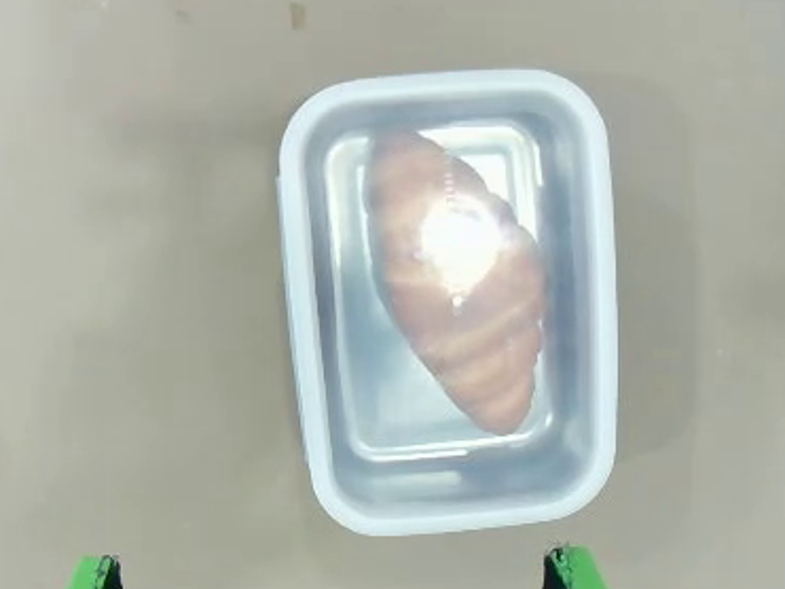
Q1. Determine the physical width of the bread @ [462, 274]. Roughly is fine. Tell me briefly.
A1. The width across the bread @ [462, 274] works out to 71 mm.

Q2. Determine the physical width of the container @ [400, 465]. Roughly is fine. Tell me briefly.
A2. The width across the container @ [400, 465] works out to 140 mm.

Q3. In three-dimensional space, how far apart are the bread @ [462, 274] and the container @ [400, 465]? Roughly is fine. Answer in a sentence.
A3. Taking depth into account, the bread @ [462, 274] and the container @ [400, 465] are 115 mm apart.

Q4. Let me know the depth of the container @ [400, 465]. Roughly is fine. Tell me briefly.
A4. The depth at the container @ [400, 465] is 386 mm.

